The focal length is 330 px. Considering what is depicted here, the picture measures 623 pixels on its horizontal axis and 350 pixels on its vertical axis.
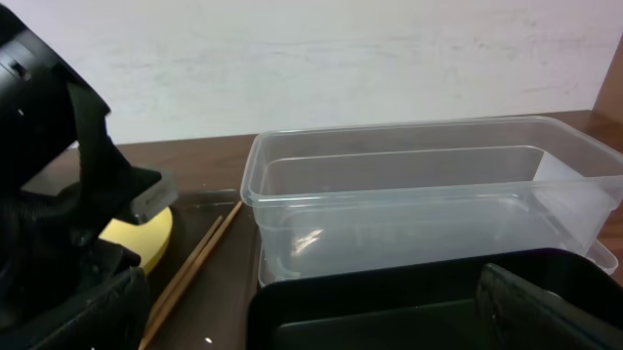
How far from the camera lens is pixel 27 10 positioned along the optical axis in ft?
1.596

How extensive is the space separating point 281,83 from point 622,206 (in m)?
0.478

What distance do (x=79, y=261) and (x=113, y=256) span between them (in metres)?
0.018

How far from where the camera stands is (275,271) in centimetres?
30.5

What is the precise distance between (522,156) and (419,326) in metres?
0.223

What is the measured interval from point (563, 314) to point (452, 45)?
0.563 meters

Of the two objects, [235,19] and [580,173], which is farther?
[235,19]

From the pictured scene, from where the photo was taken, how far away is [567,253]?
26.3cm

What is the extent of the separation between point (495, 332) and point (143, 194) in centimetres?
21.1

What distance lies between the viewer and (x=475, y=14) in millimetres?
519

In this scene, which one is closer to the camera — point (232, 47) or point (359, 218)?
point (359, 218)

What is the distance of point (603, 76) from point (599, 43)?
6.2 centimetres

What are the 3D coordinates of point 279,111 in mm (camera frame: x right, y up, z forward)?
(-57, 113, 585)

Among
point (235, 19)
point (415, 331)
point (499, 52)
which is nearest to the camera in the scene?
point (415, 331)

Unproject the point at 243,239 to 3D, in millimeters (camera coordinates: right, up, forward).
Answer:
(-74, -71, 361)

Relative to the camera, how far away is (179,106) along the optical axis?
572 mm

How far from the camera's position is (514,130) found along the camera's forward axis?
0.347 metres

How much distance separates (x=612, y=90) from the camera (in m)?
0.568

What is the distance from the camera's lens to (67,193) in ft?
0.628

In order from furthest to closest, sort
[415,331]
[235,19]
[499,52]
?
1. [499,52]
2. [235,19]
3. [415,331]

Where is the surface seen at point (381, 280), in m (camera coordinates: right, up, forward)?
(0.054, -0.082, 0.259)

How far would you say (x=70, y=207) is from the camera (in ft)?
0.605

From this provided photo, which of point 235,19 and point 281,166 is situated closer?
point 281,166
